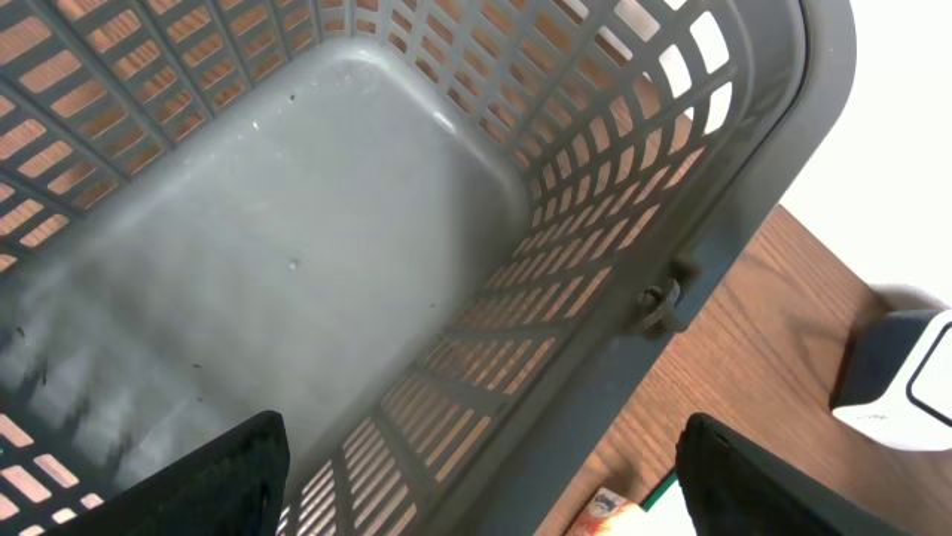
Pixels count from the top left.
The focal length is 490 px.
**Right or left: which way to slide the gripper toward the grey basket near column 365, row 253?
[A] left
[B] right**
[A]

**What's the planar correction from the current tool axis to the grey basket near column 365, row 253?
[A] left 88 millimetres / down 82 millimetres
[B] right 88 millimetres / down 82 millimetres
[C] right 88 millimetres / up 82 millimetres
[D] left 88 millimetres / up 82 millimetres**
[A]

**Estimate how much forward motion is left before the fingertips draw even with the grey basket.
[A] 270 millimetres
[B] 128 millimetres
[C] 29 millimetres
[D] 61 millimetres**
[A]

